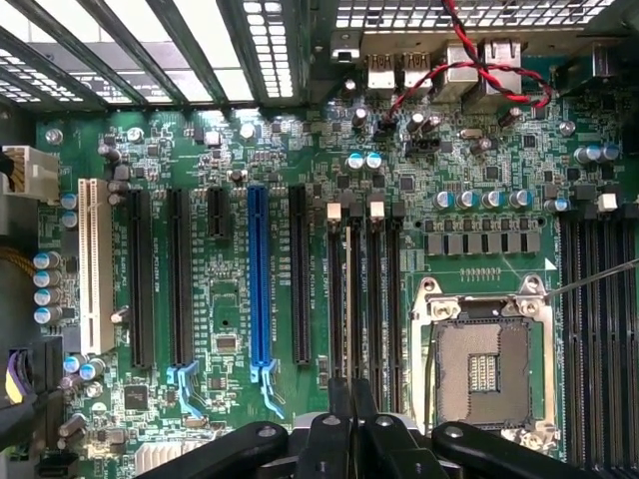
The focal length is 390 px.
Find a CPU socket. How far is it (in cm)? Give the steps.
Location: (483, 363)
Endpoints: (435, 373), (528, 373)
Size in pixels = 528 - 435 = 93 px
Real size ≈ 5.0 cm
Depth = focal length * real size / size in pixels = 390 * 5.0 / 93 = 21.0 cm
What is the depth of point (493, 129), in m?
0.209
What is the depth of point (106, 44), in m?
0.145
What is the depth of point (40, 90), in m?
0.180
